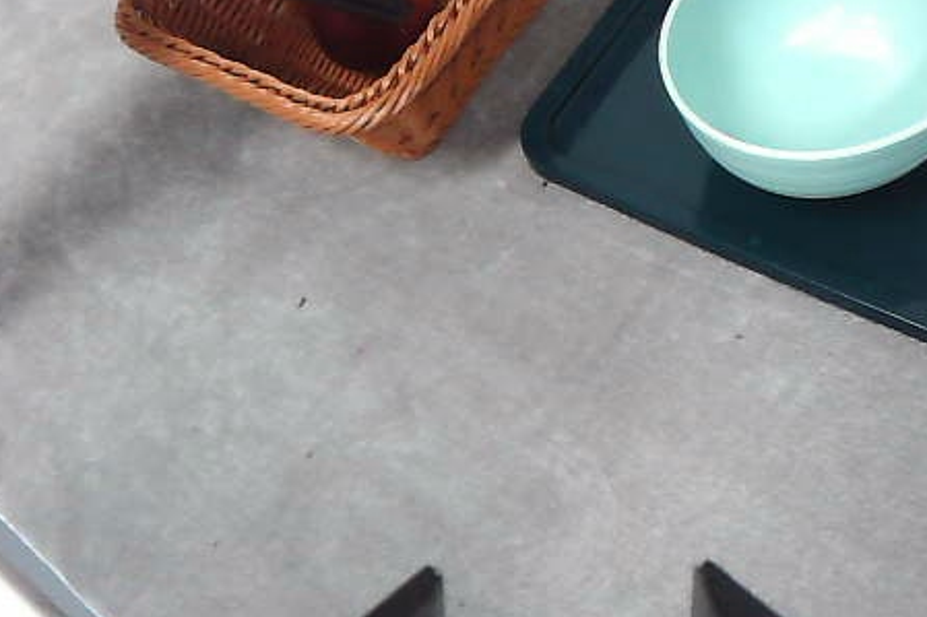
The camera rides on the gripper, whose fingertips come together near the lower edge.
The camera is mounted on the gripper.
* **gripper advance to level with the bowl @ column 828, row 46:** 30.4 centimetres
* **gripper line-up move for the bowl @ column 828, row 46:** 10.9 centimetres right; 5.8 centimetres up
